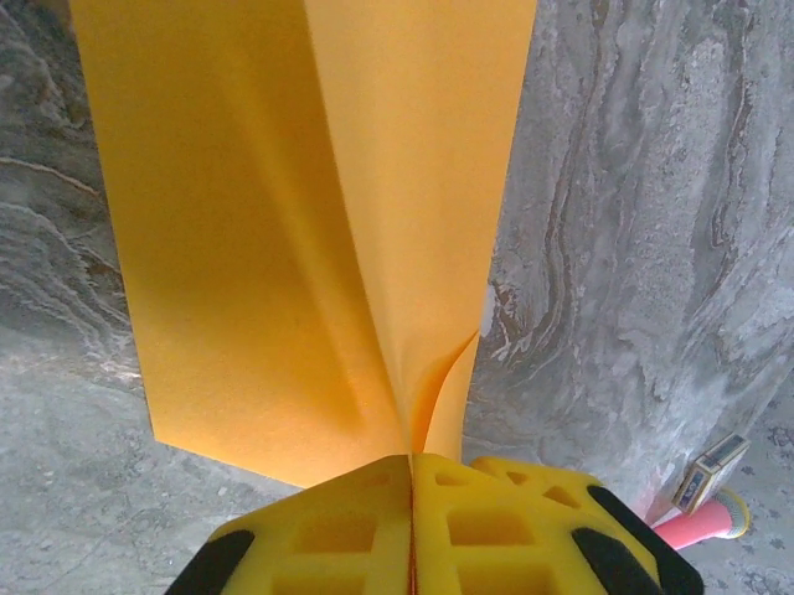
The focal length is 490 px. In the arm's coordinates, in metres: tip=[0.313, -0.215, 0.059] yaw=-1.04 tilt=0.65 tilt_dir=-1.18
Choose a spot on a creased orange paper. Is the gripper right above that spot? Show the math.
Creased orange paper: pixel (310, 223)
Where the gripper would land: (324, 386)
Gap right in the image ~ 0.002 m
Gap up in the image ~ 0.042 m
Image right, in the arm's axes = (cos(yaw), sin(yaw)) = (cos(-1.04), sin(-1.04)) = (0.506, -0.862)
Image up, in the arm's axes = (-sin(yaw), cos(yaw)) = (0.862, 0.506)
Move = gap right * image right + gap up * image up = 0.002 * (0.506, -0.862) + 0.042 * (0.862, 0.506) = (0.037, 0.020) m
New position = tip + move = (0.313, -0.215) + (0.037, 0.020) = (0.350, -0.195) m
Distance to move = sqrt(0.037**2 + 0.020**2) = 0.042 m
Lined up (within 0.02 m)? 0.042 >= 0.02, so no
